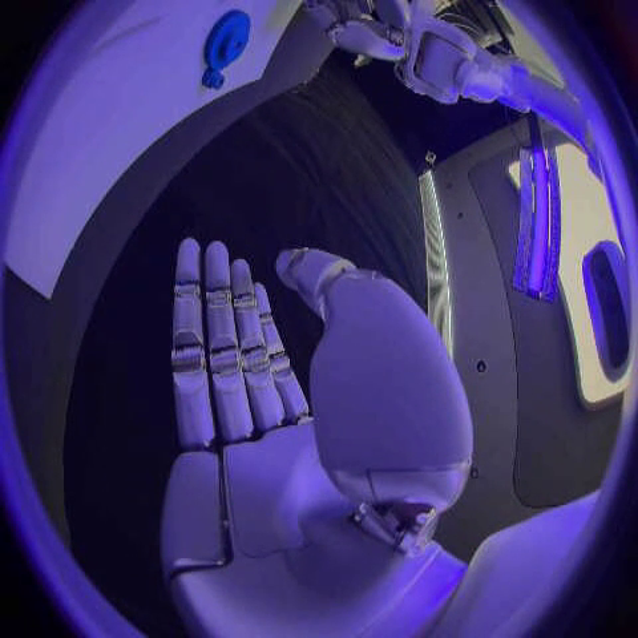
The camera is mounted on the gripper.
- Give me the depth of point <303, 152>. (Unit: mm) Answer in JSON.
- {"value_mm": 862}
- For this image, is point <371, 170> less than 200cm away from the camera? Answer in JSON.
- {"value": true}
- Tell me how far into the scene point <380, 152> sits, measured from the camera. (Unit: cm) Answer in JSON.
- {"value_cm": 142.1}
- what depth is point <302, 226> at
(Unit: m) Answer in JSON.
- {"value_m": 0.808}
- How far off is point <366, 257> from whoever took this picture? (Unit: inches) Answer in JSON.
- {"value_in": 41.3}
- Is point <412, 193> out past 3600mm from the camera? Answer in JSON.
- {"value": false}
